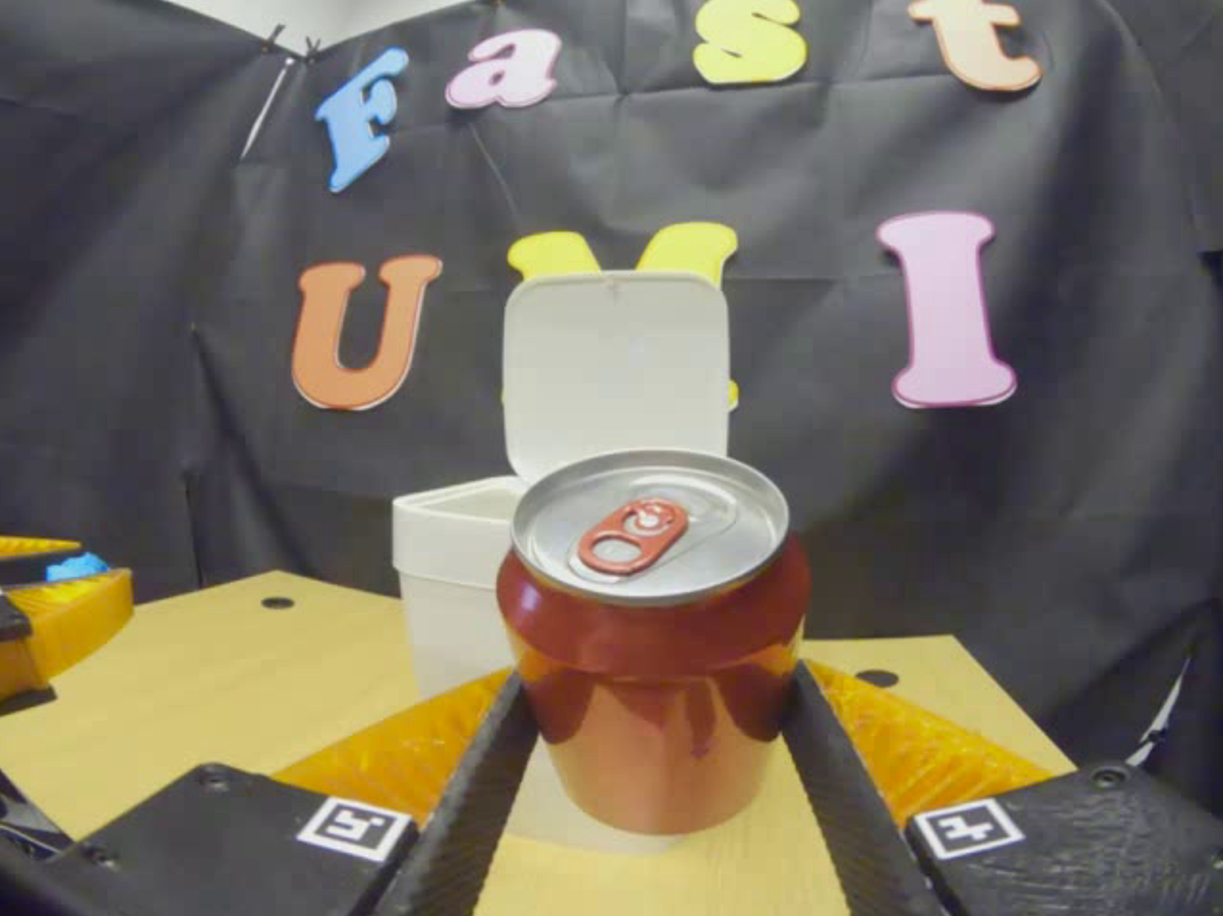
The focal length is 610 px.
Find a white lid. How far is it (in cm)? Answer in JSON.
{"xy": [612, 332], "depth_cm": 50.2}
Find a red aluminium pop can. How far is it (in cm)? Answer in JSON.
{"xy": [654, 577], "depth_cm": 10.7}
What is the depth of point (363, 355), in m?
0.951
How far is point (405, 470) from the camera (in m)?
0.912
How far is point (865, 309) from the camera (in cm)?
77.8
